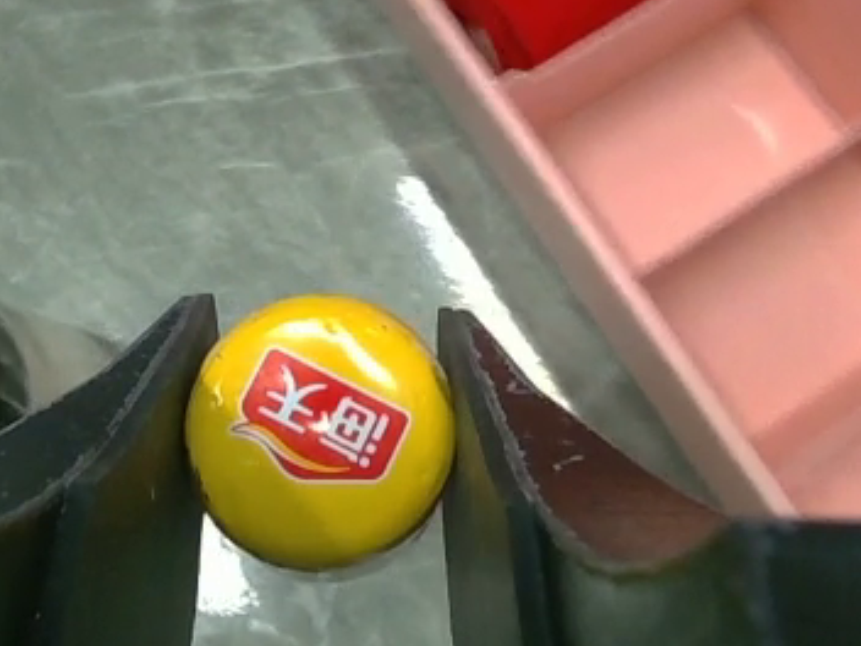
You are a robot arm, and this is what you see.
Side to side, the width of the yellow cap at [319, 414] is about 0.031 meters.
